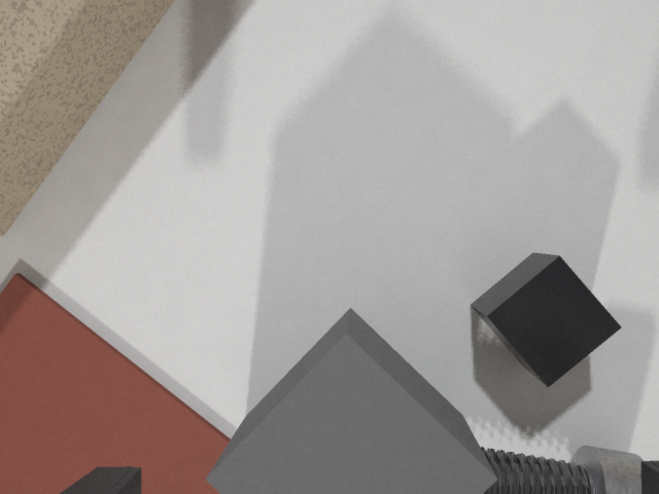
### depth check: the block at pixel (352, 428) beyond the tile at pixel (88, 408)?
nope

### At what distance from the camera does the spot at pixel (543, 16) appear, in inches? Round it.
6in

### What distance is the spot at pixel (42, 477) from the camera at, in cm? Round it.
17cm

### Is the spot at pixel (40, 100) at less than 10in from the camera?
yep

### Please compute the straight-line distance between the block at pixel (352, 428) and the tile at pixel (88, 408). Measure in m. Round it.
0.08m

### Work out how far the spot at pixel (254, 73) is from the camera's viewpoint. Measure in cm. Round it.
16cm

